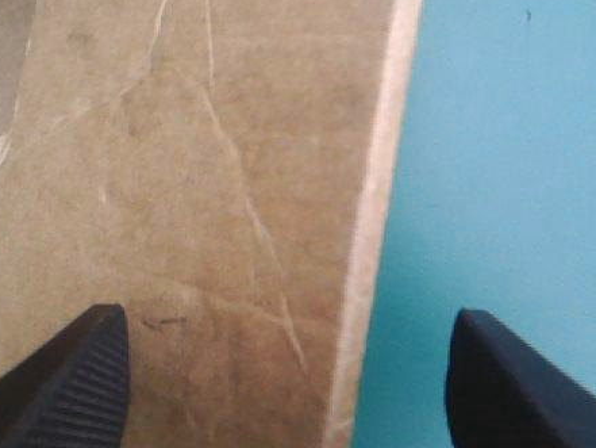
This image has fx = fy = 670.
In the gripper's own frame, what is the left/right and up/down move toward the teal-green cover at <553, 88>? (in metres)
Answer:
right by 0.083 m, up by 0.026 m
How far does the hand need to go straight ahead to be even with the teal-green cover at <553, 88>? (in metres)
Answer:
about 0.102 m
